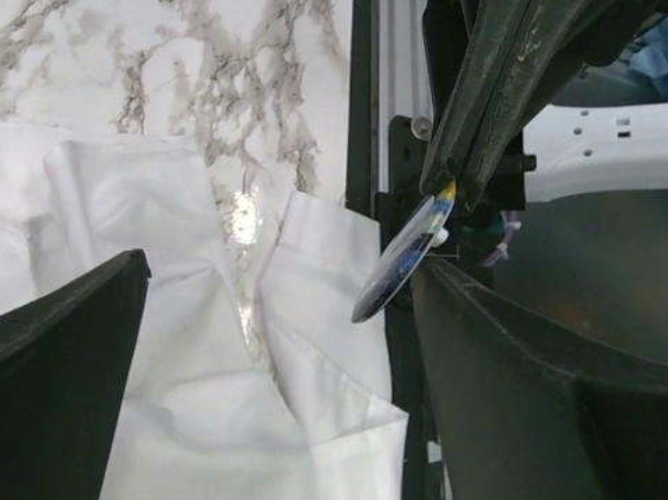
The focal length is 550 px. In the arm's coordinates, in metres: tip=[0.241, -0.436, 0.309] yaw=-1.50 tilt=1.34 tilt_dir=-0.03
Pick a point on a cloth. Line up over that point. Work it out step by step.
Cloth: pixel (24, 206)
Going straight down, the gripper lands at: (156, 371)
Offset right in the picture ≈ -0.101 m
Offset up in the picture ≈ 0.118 m
Picture right, in the arm's axes = (cos(yaw), sin(yaw)) = (cos(-1.50), sin(-1.50)) = (0.071, -0.997)
Picture up, in the arm's axes = (-sin(yaw), cos(yaw)) = (0.997, 0.071)
Move = offset right × picture right + offset up × picture up = -0.101 × (0.071, -0.997) + 0.118 × (0.997, 0.071) = (0.110, 0.109) m
New position = tip + move = (0.241, -0.436) + (0.110, 0.109) = (0.351, -0.327) m
Distance to move = √(0.110² + 0.109²) = 0.155 m
Already lined up (within 0.02 m)? 0.155 ≥ 0.02, so no
